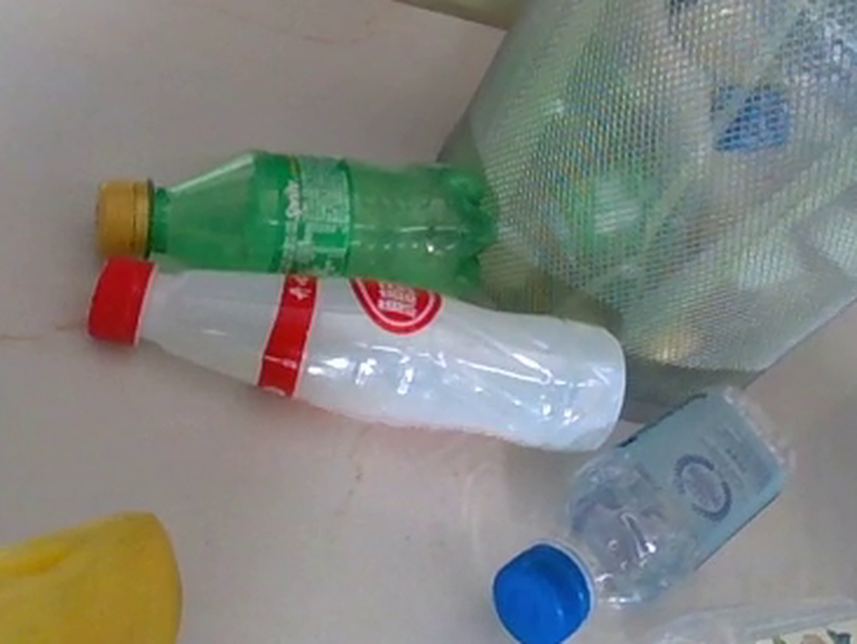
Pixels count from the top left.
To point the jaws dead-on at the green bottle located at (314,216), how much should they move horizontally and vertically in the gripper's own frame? left: 3.5 inches; down: 3.3 inches
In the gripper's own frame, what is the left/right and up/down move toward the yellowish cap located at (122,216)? left: 6.2 inches; down: 3.0 inches
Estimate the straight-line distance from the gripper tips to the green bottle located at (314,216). roughly 11.2 inches
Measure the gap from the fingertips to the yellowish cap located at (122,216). roughly 11.7 inches
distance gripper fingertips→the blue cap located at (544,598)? roughly 9.1 inches
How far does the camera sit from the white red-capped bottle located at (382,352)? roughly 13.4 inches
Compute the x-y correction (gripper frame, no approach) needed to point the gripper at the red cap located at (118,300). left: 5.8 inches; down: 3.6 inches
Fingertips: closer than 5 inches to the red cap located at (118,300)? no
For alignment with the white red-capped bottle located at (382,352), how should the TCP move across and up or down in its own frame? left: 2.3 inches; down: 4.7 inches
